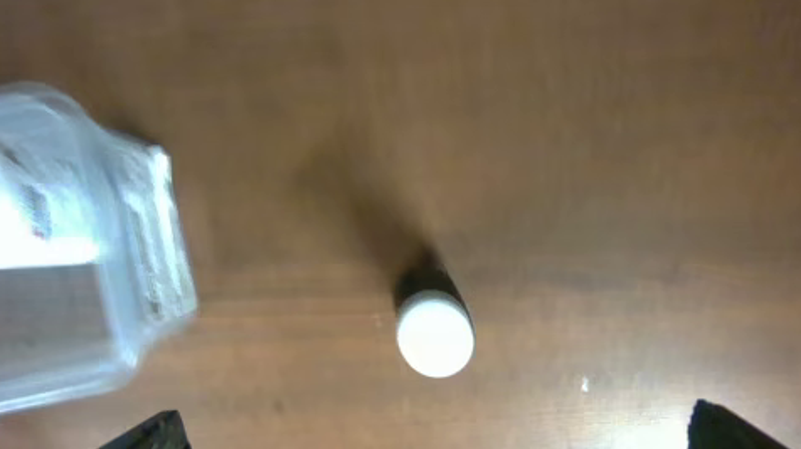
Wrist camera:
To reach the white cap located at <434, 330>, does the container located at <39, 286> need to go left or right, judging by the image?
Right
In terms of width, is the white cap located at <434, 330> larger than 15 millimetres? True or false?
True
